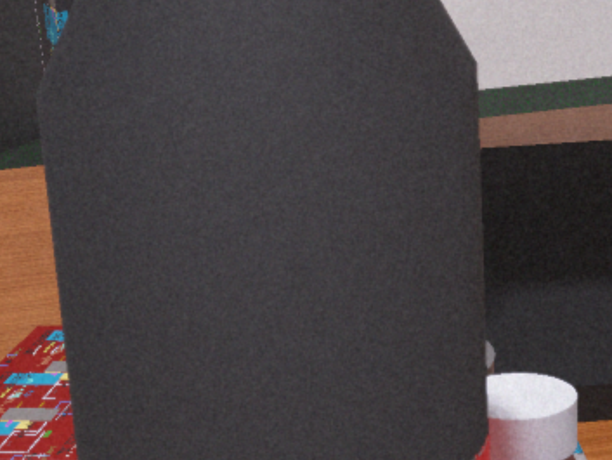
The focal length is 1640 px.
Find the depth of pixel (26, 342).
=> about 29.4 inches
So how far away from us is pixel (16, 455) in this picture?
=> about 24.6 inches
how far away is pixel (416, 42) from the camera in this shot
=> about 11.9 inches
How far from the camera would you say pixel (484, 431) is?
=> about 13.3 inches
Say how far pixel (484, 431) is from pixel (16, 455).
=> about 12.8 inches
